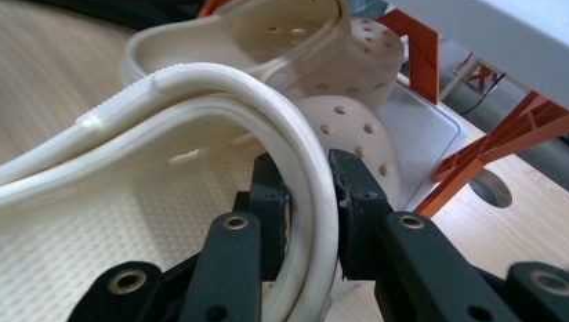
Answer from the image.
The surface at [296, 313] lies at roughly 0.079m from the camera.
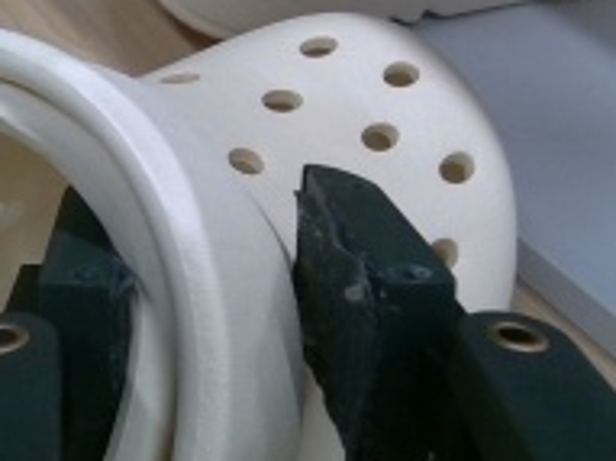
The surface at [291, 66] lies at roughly 0.181m from the camera.
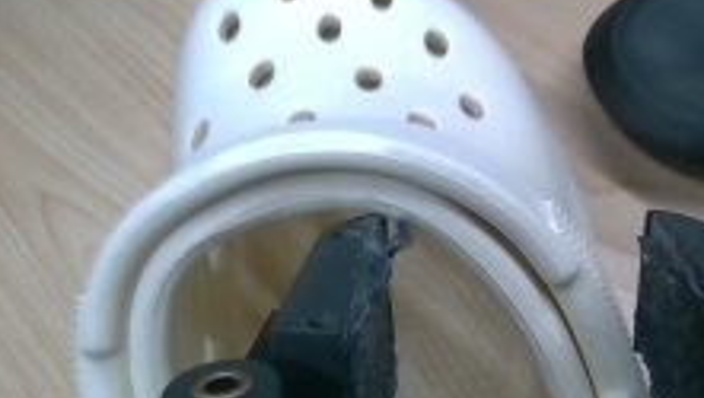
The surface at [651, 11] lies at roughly 0.207m from the camera.
